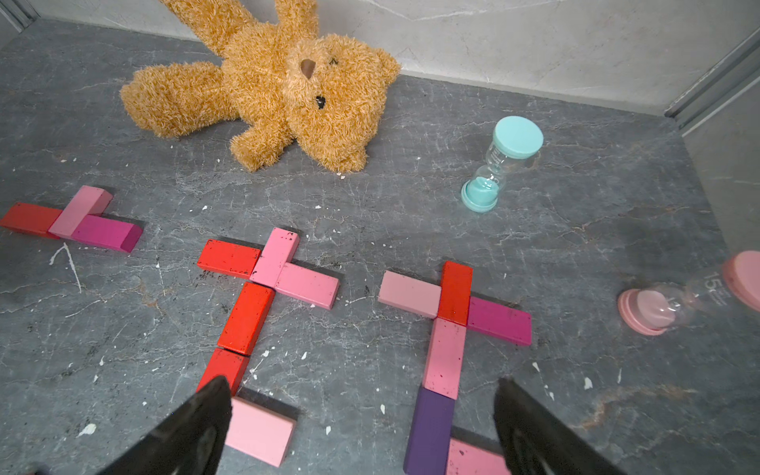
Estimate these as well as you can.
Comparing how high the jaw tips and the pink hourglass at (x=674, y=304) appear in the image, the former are lower.
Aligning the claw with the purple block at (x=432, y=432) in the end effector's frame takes 5 cm to the right and 14 cm down.
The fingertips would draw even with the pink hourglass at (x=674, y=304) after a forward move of 13 cm.
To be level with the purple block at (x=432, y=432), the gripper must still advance 7 cm.
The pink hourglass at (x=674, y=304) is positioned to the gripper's right.
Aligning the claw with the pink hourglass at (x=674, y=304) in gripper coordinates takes 28 cm to the right and 7 cm down.
